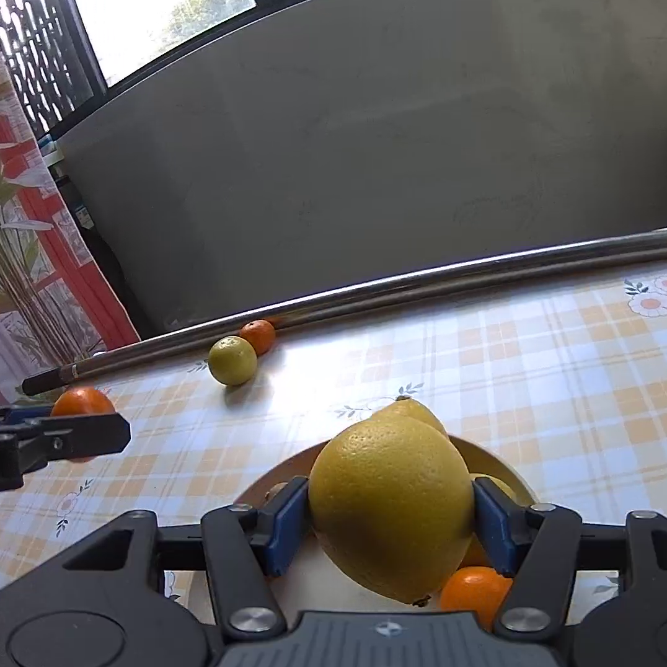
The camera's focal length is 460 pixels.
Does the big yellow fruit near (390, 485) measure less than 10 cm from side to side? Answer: yes
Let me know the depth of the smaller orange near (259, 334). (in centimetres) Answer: 45.1 cm
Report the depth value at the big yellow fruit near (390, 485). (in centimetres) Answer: 11.3 cm
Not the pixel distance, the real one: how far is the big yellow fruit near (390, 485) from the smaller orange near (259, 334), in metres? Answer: 0.368 m
